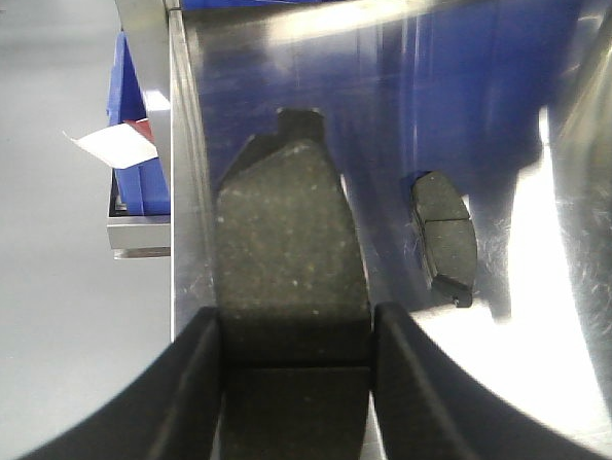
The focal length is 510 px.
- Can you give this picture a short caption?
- Dark objects over a shiny surface
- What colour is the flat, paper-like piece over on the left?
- Mostly white
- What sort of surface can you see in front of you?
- It's a shiny, reflective surface that looks like metal.
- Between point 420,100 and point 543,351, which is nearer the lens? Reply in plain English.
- It looks like point 543,351 is nearer.
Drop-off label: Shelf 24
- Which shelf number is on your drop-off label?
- Shelf 24
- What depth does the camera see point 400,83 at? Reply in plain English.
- It's about 46.9 centimeters away.
